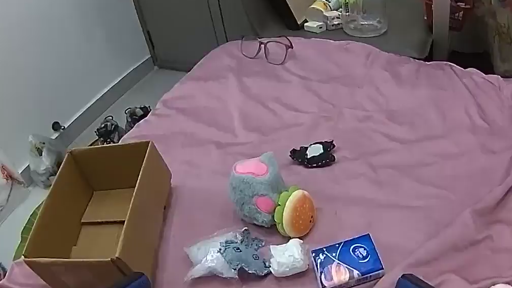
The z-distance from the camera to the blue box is 15.8 inches.
